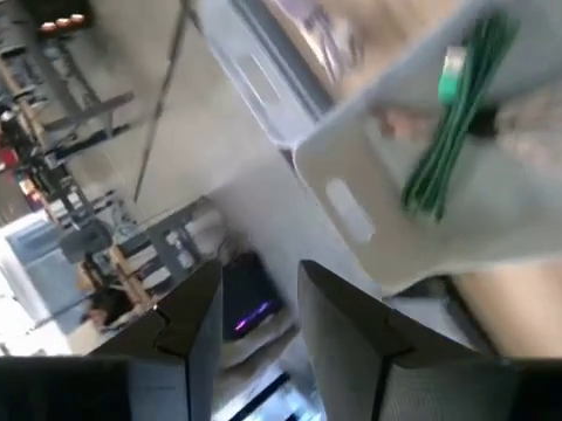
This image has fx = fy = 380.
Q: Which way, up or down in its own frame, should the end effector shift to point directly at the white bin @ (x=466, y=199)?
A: Down.
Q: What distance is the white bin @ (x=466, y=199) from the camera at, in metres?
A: Around 0.298m.
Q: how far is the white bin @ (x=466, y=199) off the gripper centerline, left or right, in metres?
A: Right: 0.172m.
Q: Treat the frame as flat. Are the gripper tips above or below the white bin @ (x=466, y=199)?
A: Below.
